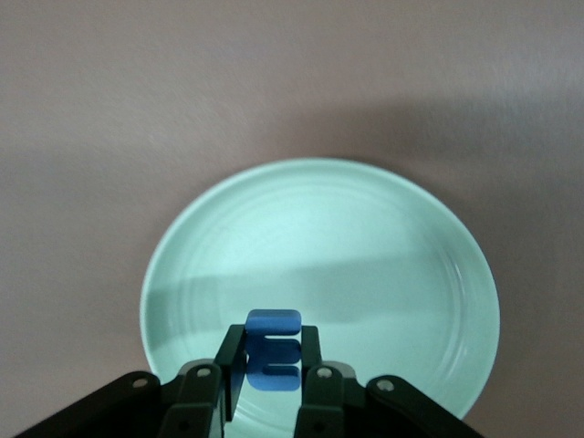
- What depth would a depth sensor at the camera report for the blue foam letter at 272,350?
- It's about 0.146 m away.
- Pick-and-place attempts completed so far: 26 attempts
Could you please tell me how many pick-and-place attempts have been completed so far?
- 26 attempts
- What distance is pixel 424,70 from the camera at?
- It's roughly 0.188 m from the lens.
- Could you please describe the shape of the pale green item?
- The pale green item is round.
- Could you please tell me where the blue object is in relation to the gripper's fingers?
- The blue object is between the gripper's fingers.
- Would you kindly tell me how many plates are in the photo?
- There is one plate.
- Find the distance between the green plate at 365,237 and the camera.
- It's 0.207 m away.
